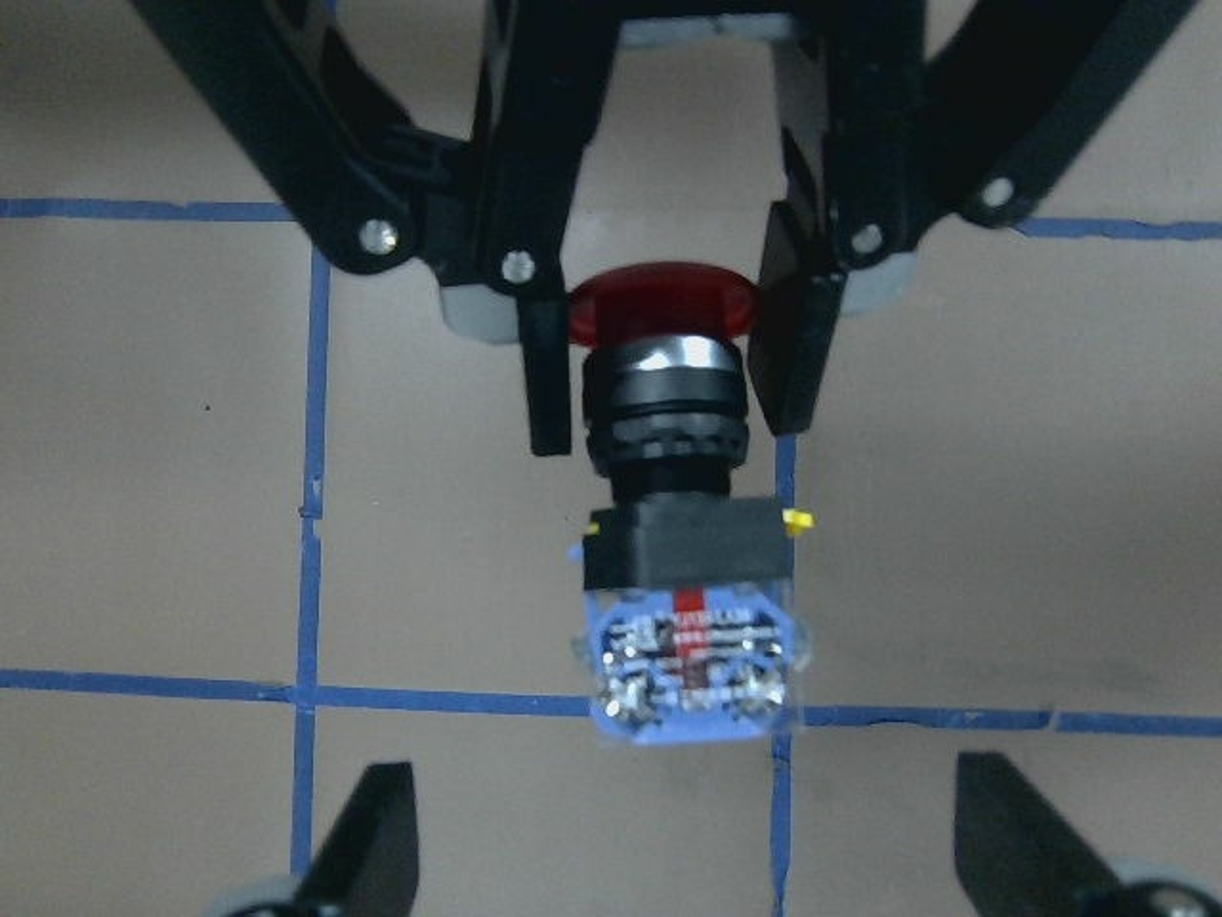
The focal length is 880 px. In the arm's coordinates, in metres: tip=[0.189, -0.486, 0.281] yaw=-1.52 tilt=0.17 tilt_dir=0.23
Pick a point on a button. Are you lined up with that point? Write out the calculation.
Button: at (682, 528)
Going straight down, the gripper lands at: (660, 616)
Error right in the picture ≈ 0.001 m
Error up in the picture ≈ 0.046 m
Picture right, in the arm's axes = (cos(yaw), sin(yaw)) = (cos(-1.52), sin(-1.52)) = (0.051, -0.999)
Picture up, in the arm's axes = (-sin(yaw), cos(yaw)) = (0.999, 0.051)
Move = error right × picture right + error up × picture up = 0.001 × (0.051, -0.999) + 0.046 × (0.999, 0.051) = (0.046, 0.001) m
Goal = tip + move = (0.189, -0.486) + (0.046, 0.001) = (0.235, -0.485) m
Distance to move = √(0.046² + 0.001²) = 0.046 m
Lined up (within 0.02 m)? 0.046 ≥ 0.02, so no
